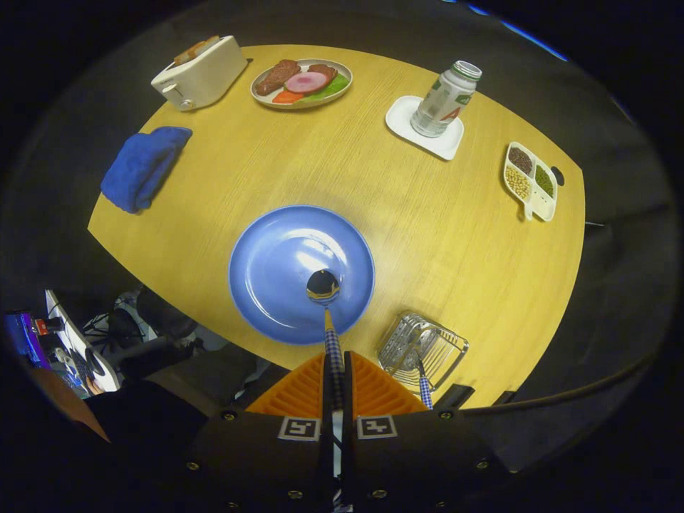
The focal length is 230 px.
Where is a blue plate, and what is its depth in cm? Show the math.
Location: (277, 278)
Edge pixels: (228, 275), (374, 275)
Size in pixels = 374 - 228 = 146 px
Physical size ≈ 20.7 cm
Depth = focal length · physical size / size in pixels = 230 · 20.7 / 146 = 32.6 cm
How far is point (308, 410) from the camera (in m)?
0.08
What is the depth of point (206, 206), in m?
0.33
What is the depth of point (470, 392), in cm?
32.4
